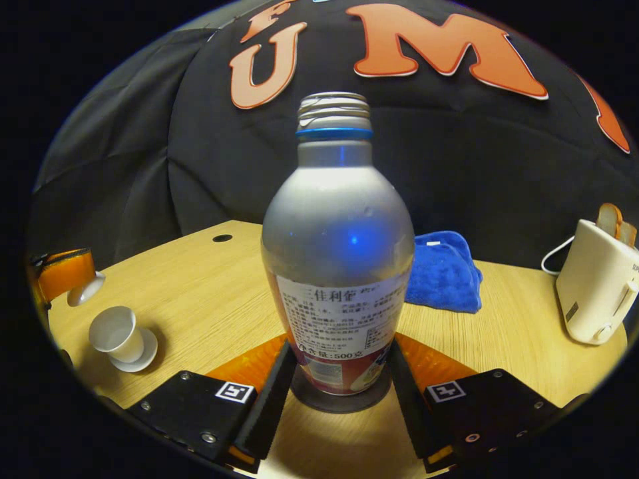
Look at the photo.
The depth gap between the dark round coaster located at (341,402) and the farther point (428,92) is 0.14m.
From the viewpoint of this photo, point (372,305) is 0.08m away.
Of point (295,207) and point (164,290), nearest the camera position is point (295,207).
Point (518,278) sits deeper in the scene than point (352,118), by 0.21m.
The distance separating the dark round coaster located at (341,402) and point (295,207) is roughly 0.17m.
Point (490,235) lies at roughly 0.32m from the camera.
